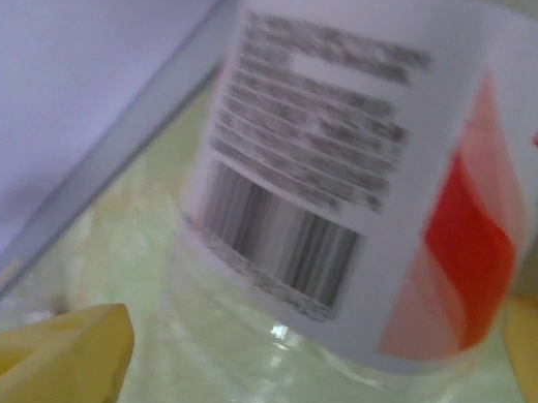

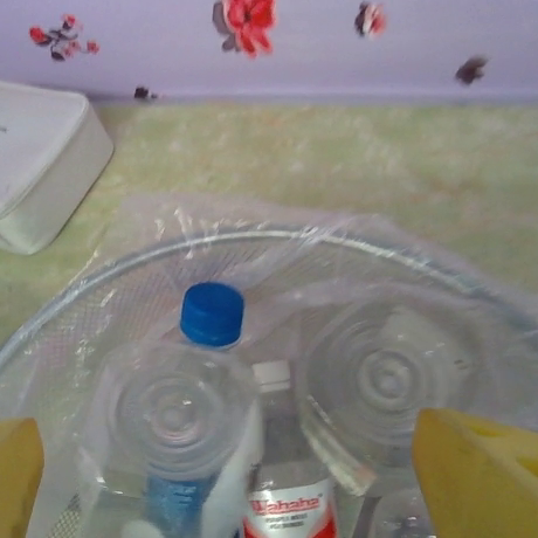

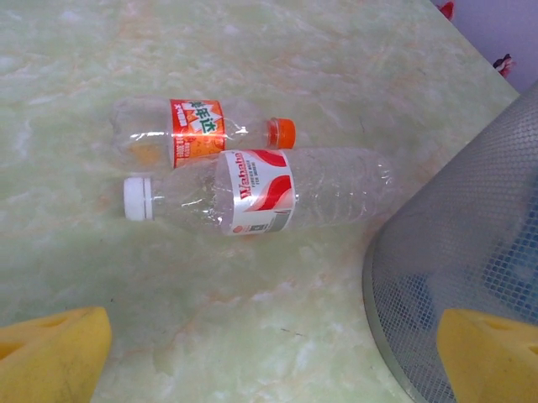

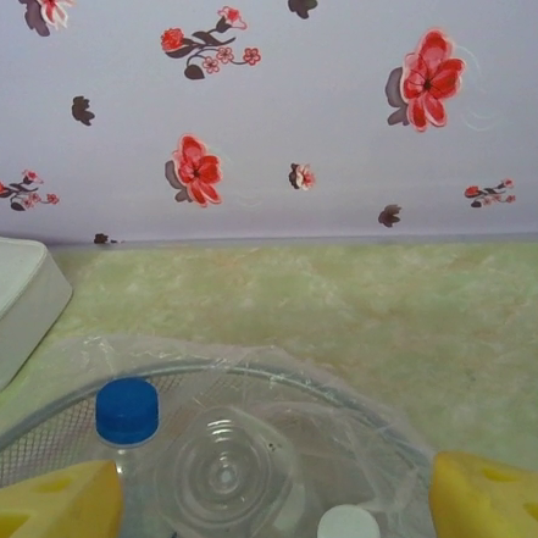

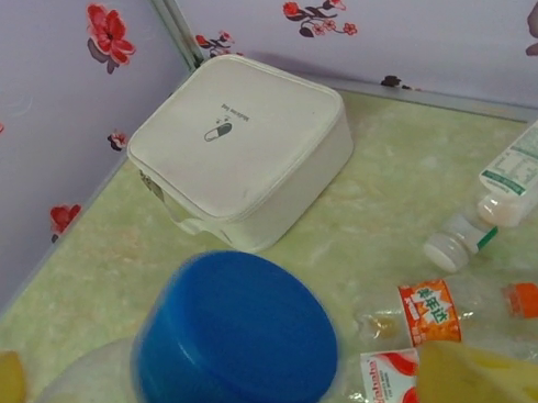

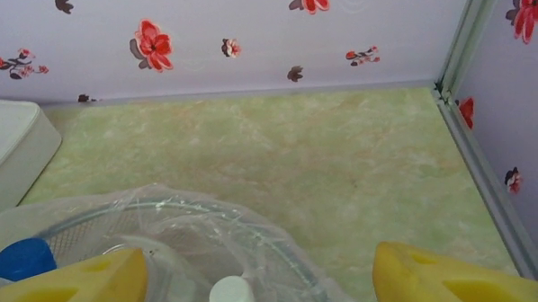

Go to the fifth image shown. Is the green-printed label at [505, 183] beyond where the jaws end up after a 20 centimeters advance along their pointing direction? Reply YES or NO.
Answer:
YES
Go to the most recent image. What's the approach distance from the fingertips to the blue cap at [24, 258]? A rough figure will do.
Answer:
9 centimeters
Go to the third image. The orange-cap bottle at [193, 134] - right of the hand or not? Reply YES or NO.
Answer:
NO
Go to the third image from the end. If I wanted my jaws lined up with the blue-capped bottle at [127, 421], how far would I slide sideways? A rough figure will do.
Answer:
7 centimeters to the left
